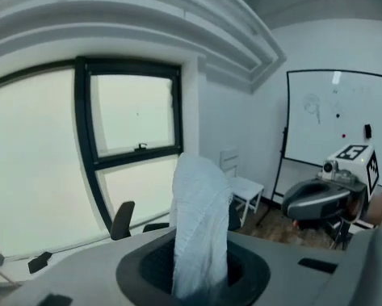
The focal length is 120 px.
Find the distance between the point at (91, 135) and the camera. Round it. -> 78 centimeters.
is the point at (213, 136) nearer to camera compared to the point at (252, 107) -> Yes.
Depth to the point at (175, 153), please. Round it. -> 129 centimeters.
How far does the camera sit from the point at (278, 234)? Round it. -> 103 centimeters.
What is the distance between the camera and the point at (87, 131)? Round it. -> 73 centimeters.
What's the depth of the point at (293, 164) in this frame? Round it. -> 124 centimeters.
